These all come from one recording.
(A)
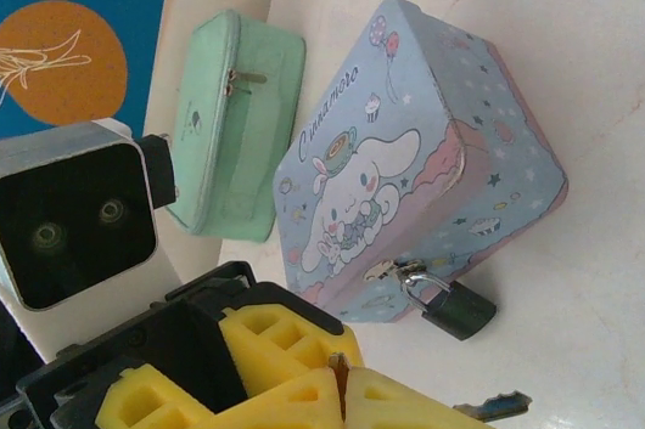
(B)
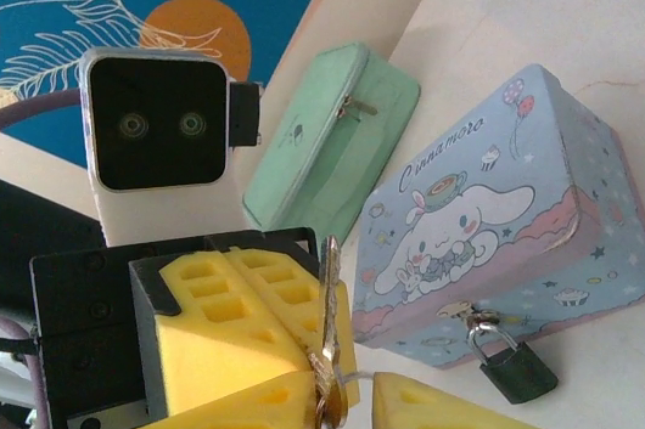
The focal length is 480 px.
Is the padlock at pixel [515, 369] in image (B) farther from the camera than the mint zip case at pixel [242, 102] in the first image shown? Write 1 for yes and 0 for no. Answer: 0
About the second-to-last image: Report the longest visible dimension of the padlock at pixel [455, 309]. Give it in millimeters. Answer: 51 mm
